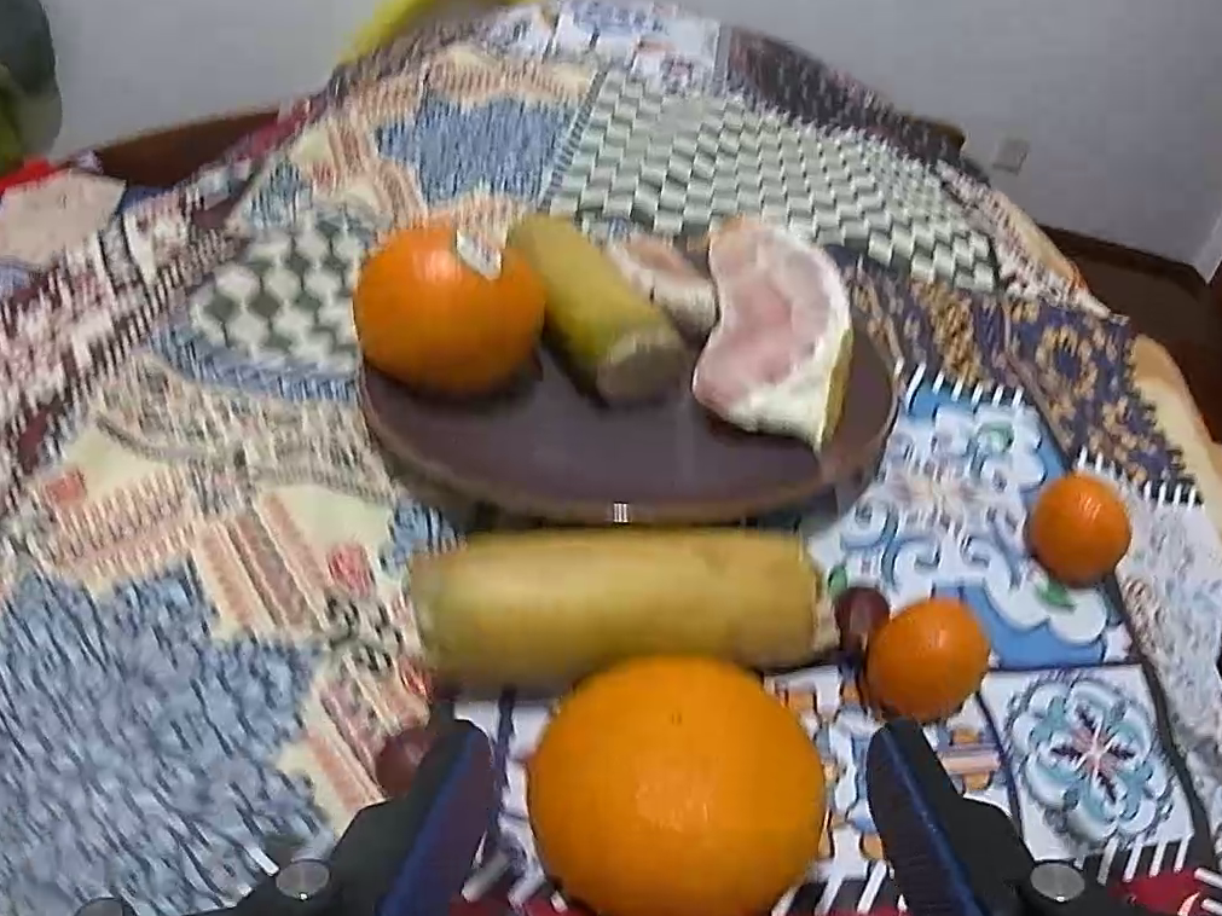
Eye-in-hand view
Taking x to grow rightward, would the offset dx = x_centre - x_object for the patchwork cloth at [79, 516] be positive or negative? Positive.
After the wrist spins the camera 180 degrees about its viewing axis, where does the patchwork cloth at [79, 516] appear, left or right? Right.
